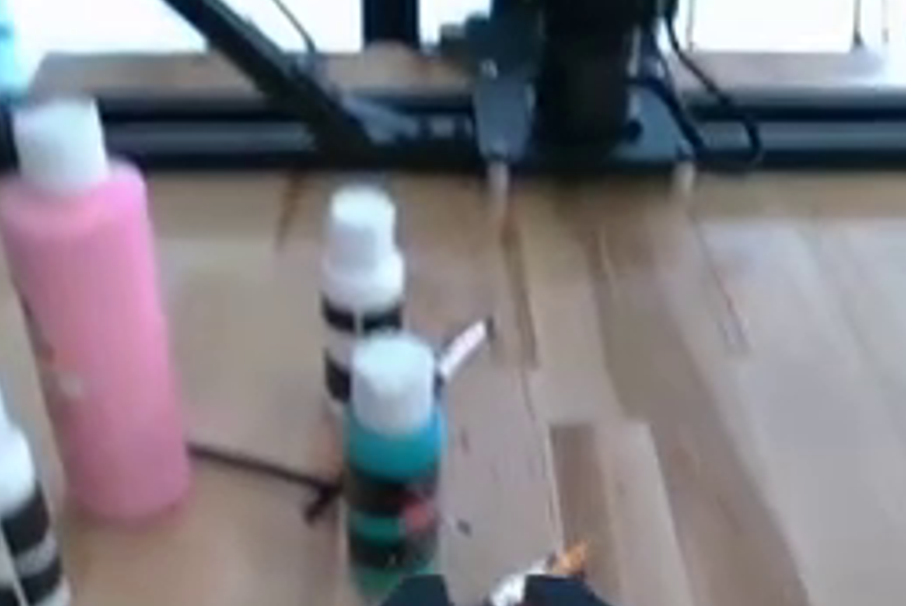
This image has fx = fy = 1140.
(1) If the black-and-white bottle at <365, 278> and the wide pink bottle at <71, 204> were packed in a box in reverse order from how the photo shows them, which side would the wide pink bottle at <71, 204> be on, left or right?
Solution: right
(2) If the arm is centered on the black-and-white bottle at <365, 278> and needs to be centered on the wide pink bottle at <71, 204>, does it move left or right in the camera view?
Solution: left
